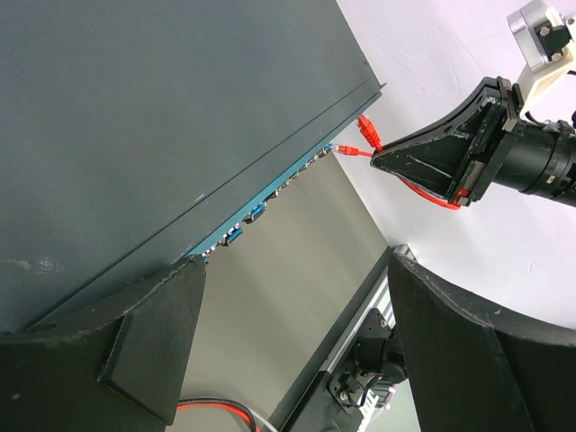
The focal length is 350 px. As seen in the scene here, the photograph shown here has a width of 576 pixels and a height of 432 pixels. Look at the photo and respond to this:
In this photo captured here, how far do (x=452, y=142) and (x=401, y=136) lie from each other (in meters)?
0.44

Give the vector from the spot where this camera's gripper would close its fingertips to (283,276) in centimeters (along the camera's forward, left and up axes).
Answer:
(43.8, 1.5, -8.1)

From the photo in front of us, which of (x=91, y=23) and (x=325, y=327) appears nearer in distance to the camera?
(x=91, y=23)

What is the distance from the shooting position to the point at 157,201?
157 millimetres

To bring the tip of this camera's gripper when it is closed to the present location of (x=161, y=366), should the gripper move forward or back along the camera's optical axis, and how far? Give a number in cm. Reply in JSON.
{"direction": "back", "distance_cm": 4.7}

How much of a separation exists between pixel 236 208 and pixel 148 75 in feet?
0.26

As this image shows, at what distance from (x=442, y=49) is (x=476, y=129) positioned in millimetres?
405

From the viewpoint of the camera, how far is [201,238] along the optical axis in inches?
6.63

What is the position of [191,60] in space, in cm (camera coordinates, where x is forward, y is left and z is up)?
(19.0, 5.5, 8.5)

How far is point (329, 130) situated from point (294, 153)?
52mm

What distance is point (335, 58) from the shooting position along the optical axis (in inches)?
11.92

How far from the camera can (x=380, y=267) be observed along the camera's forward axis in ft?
2.55

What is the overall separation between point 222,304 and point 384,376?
0.31m

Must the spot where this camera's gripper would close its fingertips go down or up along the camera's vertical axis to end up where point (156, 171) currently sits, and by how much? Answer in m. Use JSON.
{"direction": "up", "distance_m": 0.040}

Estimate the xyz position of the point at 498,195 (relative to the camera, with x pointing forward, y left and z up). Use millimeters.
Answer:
(679, -400, 40)

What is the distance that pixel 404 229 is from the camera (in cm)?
83.4

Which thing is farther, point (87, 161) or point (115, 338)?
point (87, 161)

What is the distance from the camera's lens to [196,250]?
16.6 centimetres

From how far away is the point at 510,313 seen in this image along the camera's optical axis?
85mm

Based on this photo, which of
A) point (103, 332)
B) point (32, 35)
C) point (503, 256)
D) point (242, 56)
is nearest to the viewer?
point (103, 332)

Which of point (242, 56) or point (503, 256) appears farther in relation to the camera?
point (503, 256)

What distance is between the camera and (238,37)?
0.22 meters

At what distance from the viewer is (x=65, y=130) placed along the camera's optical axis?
0.14 meters

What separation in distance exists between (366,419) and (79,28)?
2.217ft

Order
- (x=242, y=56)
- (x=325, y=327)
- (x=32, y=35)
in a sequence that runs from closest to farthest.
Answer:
(x=32, y=35) → (x=242, y=56) → (x=325, y=327)

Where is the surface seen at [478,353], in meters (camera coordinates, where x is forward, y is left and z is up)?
(0.073, -0.039, -0.029)

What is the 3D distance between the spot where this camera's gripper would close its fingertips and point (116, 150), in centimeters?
9.0
